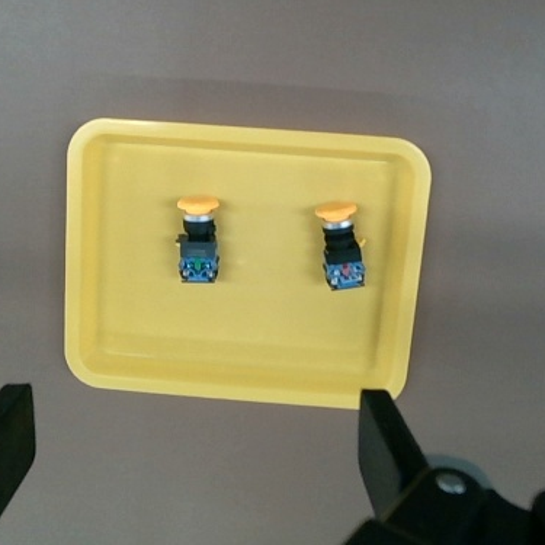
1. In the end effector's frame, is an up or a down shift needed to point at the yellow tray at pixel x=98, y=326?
Move the gripper down.
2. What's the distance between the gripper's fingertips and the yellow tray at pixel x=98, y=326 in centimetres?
About 43.7 cm straight-line.
